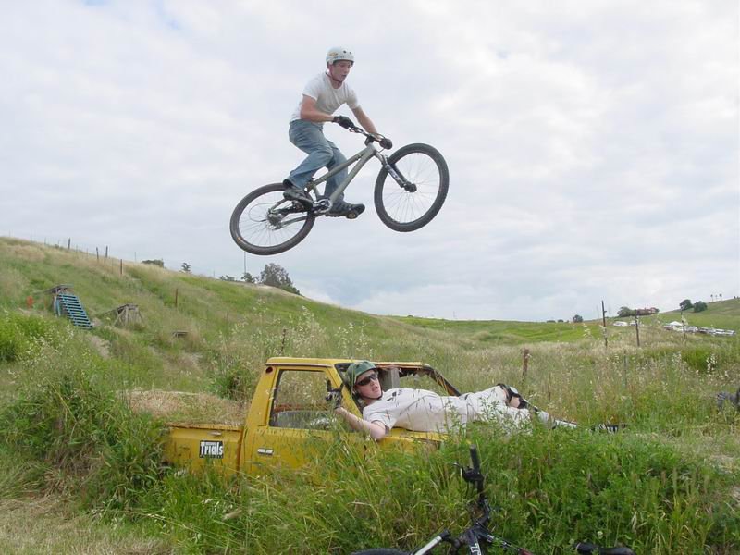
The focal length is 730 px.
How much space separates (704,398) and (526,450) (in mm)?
4215

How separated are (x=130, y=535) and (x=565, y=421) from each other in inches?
146

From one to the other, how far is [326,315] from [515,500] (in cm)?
4116

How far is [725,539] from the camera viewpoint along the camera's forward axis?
4.47 meters

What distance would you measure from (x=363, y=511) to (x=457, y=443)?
0.82 meters

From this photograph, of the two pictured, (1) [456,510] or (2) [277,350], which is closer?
(1) [456,510]

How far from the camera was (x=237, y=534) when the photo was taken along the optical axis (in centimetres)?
566

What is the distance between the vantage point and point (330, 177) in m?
6.95

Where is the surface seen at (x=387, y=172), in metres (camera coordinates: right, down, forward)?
(0.16, -1.00, 6.96)

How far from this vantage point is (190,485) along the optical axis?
22.1 ft

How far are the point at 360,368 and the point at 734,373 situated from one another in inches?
380

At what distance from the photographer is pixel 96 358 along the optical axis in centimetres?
1044

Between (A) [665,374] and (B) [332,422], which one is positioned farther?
(A) [665,374]

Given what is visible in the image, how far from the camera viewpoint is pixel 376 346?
12992 millimetres

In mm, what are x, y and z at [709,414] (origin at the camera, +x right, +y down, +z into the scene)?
(3701, 1495, 7977)

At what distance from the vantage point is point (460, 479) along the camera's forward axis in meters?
4.90

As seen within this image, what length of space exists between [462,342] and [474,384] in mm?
31946

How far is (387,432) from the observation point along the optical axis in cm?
573

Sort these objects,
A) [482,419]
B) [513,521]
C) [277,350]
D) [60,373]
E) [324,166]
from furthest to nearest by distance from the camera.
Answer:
1. [277,350]
2. [60,373]
3. [324,166]
4. [482,419]
5. [513,521]

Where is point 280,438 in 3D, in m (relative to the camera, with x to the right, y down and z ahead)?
(-0.75, 1.35, 6.15)

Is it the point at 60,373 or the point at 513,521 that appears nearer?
the point at 513,521

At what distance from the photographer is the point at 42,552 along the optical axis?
5656 mm

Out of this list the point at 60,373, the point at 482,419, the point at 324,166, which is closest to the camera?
the point at 482,419
